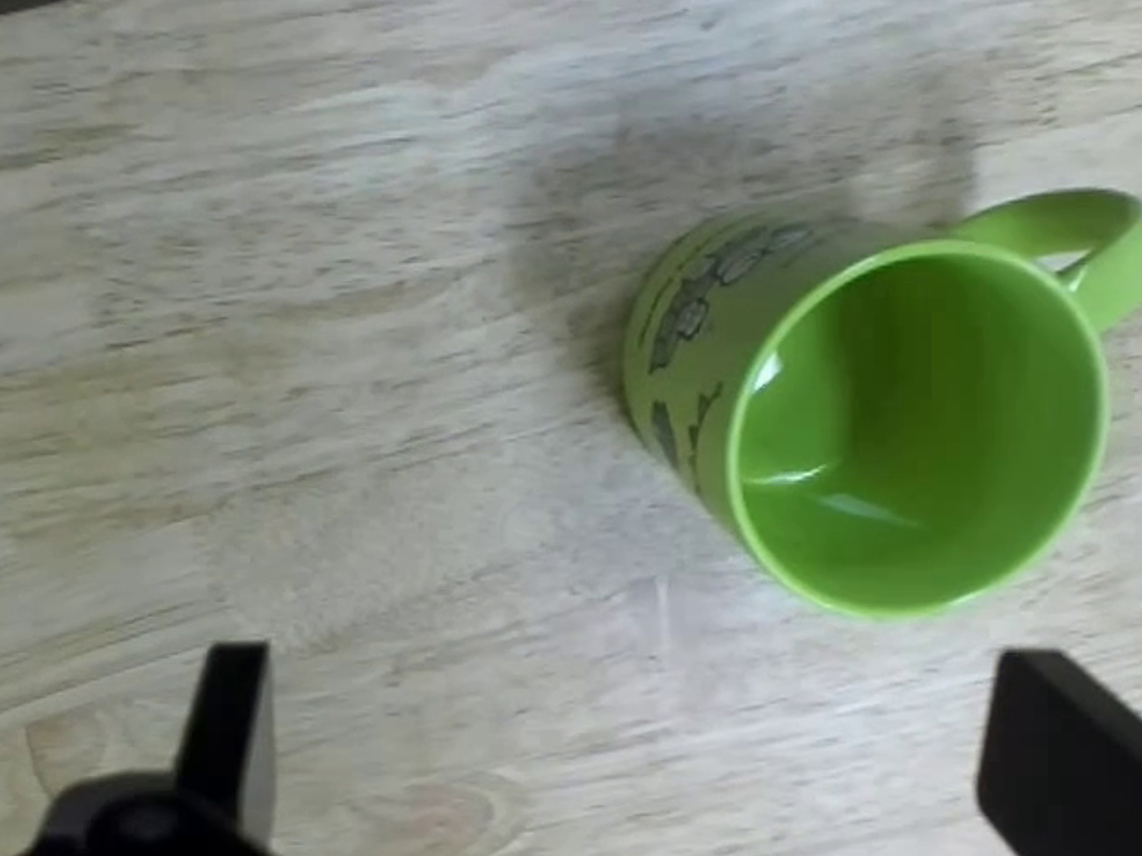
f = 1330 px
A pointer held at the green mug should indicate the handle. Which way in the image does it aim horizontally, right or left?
right
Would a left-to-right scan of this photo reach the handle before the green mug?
no
